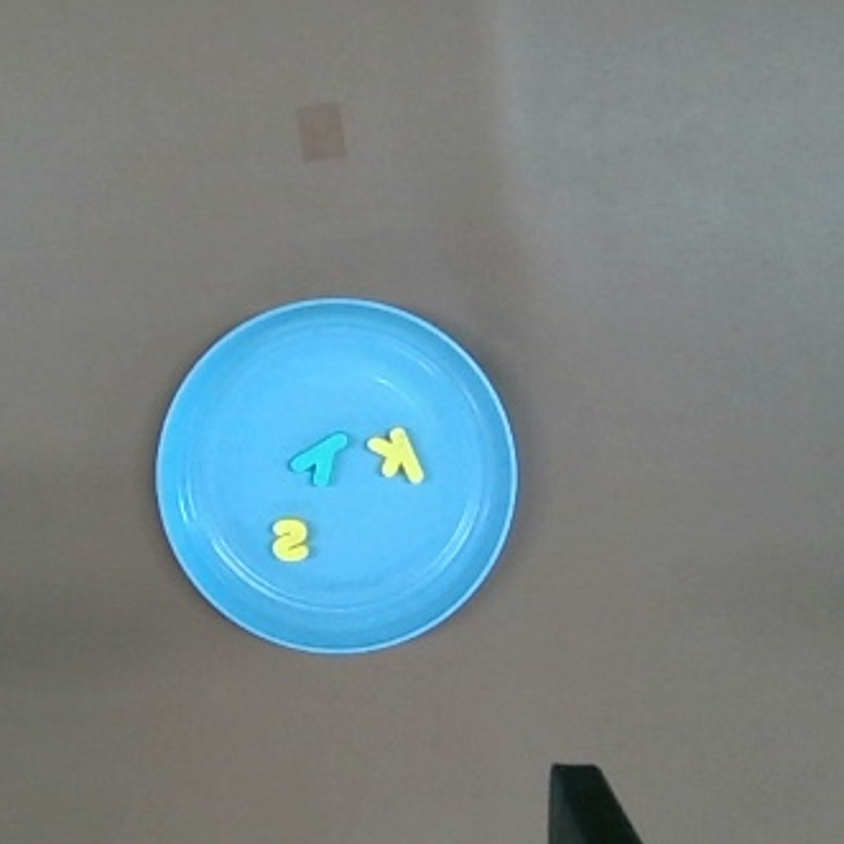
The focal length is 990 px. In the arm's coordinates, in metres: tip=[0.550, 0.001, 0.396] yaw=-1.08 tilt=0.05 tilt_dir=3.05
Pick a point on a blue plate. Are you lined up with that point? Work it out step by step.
Blue plate: at (335, 447)
Spot straight below the gripper: (326, 432)
Error right in the image: about 0.005 m
Error up in the image: about -0.008 m
Image right, in the arm's axes = (cos(yaw), sin(yaw)) = (cos(-1.08), sin(-1.08)) = (0.471, -0.882)
Image up, in the arm's axes = (-sin(yaw), cos(yaw)) = (0.882, 0.471)
Move = error right * image right + error up * image up = 0.005 * (0.471, -0.882) + (-0.008) * (0.882, 0.471) = (-0.005, -0.008) m
Target = tip + move = (0.550, 0.001) + (-0.005, -0.008) = (0.545, -0.007) m
Distance to move = sqrt((-0.005)^2 + (-0.008)^2) = 0.009 m
Lined up (within 0.02 m)? 0.009 < 0.02, so yes
